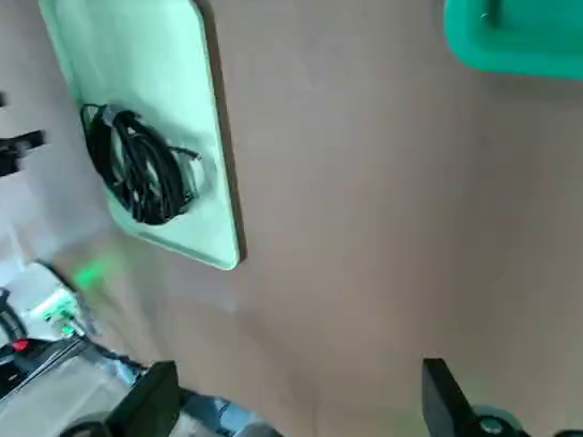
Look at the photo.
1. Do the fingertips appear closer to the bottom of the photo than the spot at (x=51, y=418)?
no
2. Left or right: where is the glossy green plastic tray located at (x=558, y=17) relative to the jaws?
right
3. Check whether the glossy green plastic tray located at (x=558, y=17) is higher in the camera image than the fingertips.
yes
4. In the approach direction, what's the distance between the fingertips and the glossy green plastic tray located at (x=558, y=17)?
approximately 6.3 inches
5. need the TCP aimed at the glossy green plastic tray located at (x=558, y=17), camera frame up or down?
up
